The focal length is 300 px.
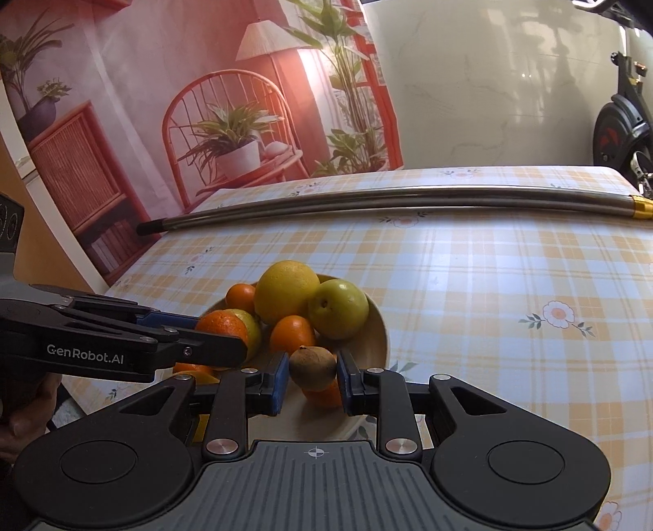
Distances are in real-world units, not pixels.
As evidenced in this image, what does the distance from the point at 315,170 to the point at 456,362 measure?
93.3 cm

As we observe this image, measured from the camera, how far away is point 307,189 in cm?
53.7

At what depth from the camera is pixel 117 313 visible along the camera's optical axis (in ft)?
0.58

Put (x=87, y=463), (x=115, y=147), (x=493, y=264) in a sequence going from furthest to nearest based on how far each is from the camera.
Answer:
(x=115, y=147) → (x=493, y=264) → (x=87, y=463)

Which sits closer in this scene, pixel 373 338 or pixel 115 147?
pixel 373 338

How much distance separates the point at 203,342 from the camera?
145 millimetres

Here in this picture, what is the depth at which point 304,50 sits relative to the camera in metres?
0.79

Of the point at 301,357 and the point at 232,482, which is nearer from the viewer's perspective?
the point at 232,482

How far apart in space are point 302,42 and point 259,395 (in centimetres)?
107.9

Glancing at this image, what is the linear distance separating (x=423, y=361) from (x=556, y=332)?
0.12 metres

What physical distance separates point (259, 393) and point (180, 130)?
0.83 metres

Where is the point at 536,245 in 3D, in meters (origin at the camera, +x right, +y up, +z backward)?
(0.235, 0.042, -0.253)

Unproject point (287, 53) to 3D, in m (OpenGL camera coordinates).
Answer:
(-0.078, 0.741, -0.764)

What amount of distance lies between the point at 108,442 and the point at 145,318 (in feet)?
0.48

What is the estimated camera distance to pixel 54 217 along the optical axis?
575 millimetres

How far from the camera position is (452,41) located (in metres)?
0.87

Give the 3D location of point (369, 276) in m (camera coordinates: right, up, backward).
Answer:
(0.058, 0.009, -0.303)

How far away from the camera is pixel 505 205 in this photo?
31.0cm

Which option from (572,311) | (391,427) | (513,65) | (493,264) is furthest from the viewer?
(513,65)

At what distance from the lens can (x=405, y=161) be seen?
1.26 metres

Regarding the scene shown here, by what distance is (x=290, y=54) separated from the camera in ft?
2.53

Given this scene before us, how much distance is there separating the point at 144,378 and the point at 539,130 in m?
1.57

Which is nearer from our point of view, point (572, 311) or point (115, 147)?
point (572, 311)
